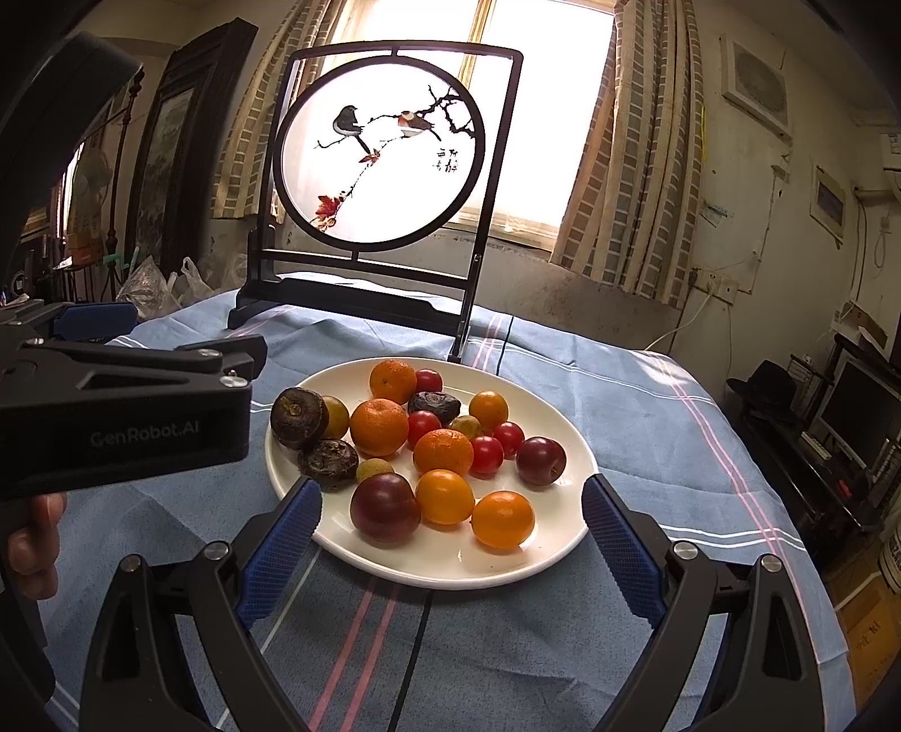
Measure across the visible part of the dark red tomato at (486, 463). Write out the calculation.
True size ~ 3.3 cm
Endpoints: (486, 479), (487, 436)
Apparent size = sqrt((487 - 486)**2 + (479 - 436)**2) = 43 px
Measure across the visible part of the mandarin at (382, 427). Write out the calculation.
True size ~ 4.4 cm
Endpoints: (349, 427), (408, 427)
Apparent size = 408 - 349 = 59 px
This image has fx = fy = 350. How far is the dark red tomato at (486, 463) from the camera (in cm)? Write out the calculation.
Distance from the camera = focal length * true size / apparent size = 350 * 3.3 / 43 = 26.9 cm
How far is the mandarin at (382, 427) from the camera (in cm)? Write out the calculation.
Distance from the camera = focal length * true size / apparent size = 350 * 4.4 / 59 = 26.1 cm
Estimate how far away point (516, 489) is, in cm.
25.9
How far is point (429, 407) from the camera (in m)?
0.298
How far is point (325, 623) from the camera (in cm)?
14.2
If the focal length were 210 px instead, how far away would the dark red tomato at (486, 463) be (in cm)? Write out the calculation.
Distance from the camera = focal length * true size / apparent size = 210 * 3.3 / 43 = 16.1 cm
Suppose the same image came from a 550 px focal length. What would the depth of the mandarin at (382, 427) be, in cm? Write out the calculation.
Distance from the camera = focal length * true size / apparent size = 550 * 4.4 / 59 = 41.0 cm
